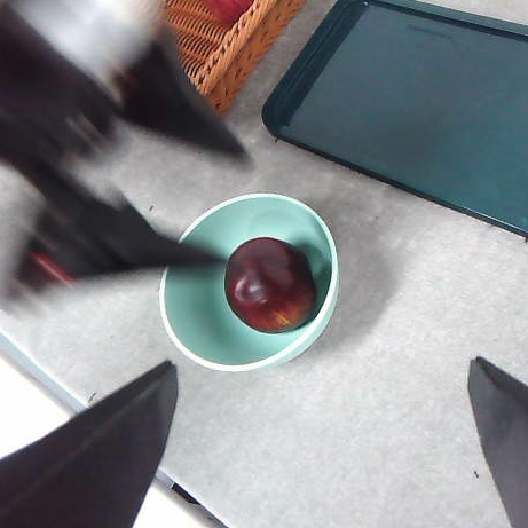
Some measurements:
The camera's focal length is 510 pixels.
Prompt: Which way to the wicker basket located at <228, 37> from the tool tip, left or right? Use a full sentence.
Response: Relative to the gripper, the wicker basket located at <228, 37> is on the left.

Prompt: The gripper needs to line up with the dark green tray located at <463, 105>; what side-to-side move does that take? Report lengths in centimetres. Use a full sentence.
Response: The horizontal offset in the image from the tool tip to the dark green tray located at <463, 105> is 10.7 centimetres to the right.

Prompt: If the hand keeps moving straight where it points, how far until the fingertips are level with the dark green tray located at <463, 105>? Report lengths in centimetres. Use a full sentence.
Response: The forward offset of the dark green tray located at <463, 105> from the gripper's fingertips along the gripper's axis is 30.5 centimetres.

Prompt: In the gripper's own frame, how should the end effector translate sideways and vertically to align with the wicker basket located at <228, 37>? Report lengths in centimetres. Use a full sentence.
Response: The sideways and vertical offset from the gripper's axis to the wicker basket located at <228, 37> is 7.5 centimetres to the left and 8.2 centimetres up.

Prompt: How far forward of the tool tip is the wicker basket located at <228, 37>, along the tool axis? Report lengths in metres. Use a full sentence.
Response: Only counting the approach direction, the wicker basket located at <228, 37> is forward of the fingertip plane by 0.339 metres.

